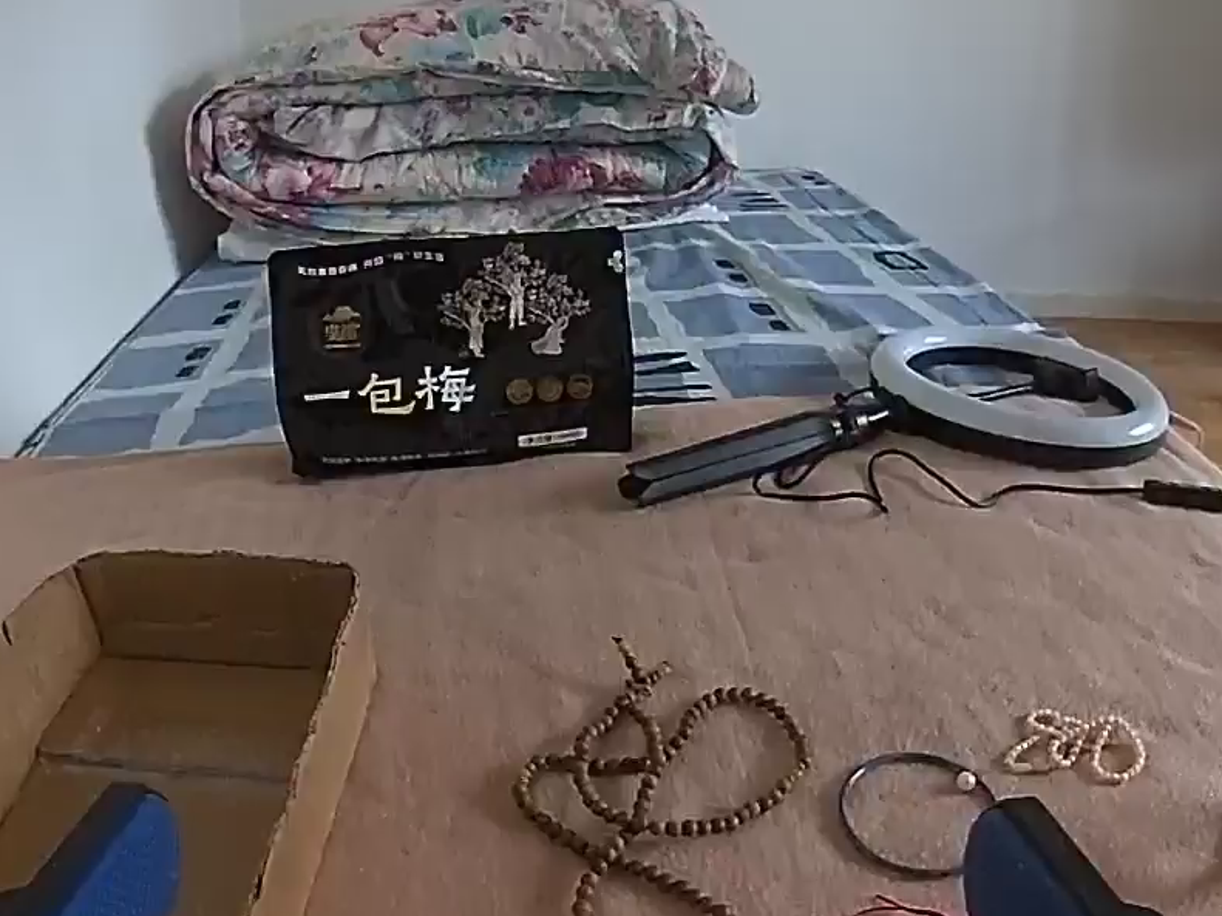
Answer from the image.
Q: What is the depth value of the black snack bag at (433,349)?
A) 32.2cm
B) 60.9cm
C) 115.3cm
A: B
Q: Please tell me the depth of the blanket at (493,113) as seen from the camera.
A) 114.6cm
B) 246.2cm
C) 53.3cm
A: A
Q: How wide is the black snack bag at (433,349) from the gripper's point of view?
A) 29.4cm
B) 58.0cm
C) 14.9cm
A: C
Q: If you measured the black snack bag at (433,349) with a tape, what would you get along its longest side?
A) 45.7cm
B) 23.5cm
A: B
